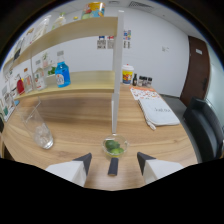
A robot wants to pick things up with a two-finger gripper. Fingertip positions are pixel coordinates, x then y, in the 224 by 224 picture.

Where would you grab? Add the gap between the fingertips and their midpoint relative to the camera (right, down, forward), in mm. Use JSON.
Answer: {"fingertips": [[98, 156], [129, 156]], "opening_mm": 79, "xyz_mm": [6, 114, 203]}

